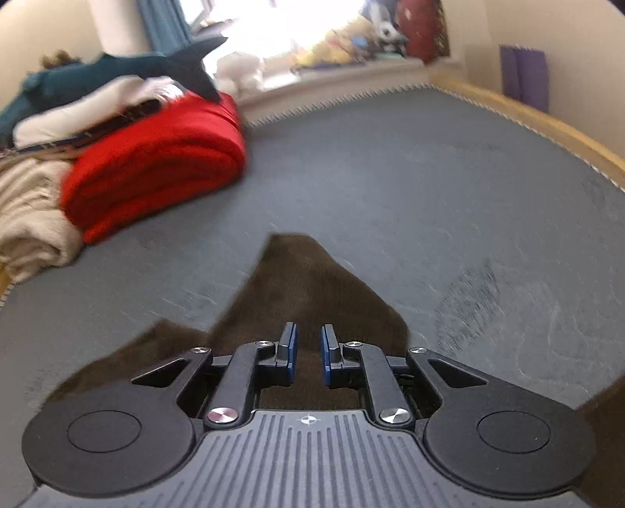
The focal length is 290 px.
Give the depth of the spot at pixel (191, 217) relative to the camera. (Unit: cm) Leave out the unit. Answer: 69.1
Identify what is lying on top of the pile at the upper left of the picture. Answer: a plush shark
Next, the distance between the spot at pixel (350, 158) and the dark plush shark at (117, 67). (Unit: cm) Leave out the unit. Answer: 81.2
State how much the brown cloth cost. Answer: The photo doesn't show what the brown cloth cost, so I can't tell.
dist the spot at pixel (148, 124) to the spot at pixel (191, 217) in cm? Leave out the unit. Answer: 31.5
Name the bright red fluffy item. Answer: a folded blanket or towel
